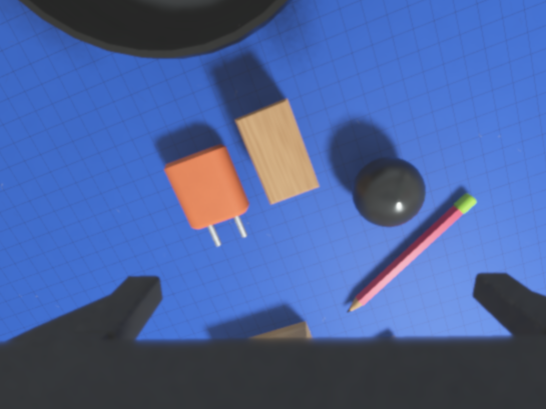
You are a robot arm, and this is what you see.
Camera-to-block near 278,151 range? Give it in m. Roughly is fine. Reply in plain English.
0.17 m from the camera.
Tell me how far it is between the charger near 208,189 and the block near 278,151. Give it in m. Roughly is fine. Reply in plain English.
The distance is about 0.05 m.
How far is the point at 454,211 from where the picture was taken? Give it in m. Roughly is fine. Reply in plain English.
Its depth is about 0.20 m.
What's the distance to the ball near 389,192 from the camera position? Give it in m. Roughly is fine. Reply in plain English.
0.17 m from the camera.
I want to know how far the point at 323,132 is from the camera. Give it in m. Roughly is fine. Reply in plain English.
0.20 m.
What distance separates the pencil near 414,250 from the camera? Give it in m. Roughly is fine. Reply in plain English.
0.21 m.
Tell me the distance between the point at 438,251 and the point at 323,132. Give it in m. Roughly is fine. Reply in plain English.
I'd say 0.12 m.
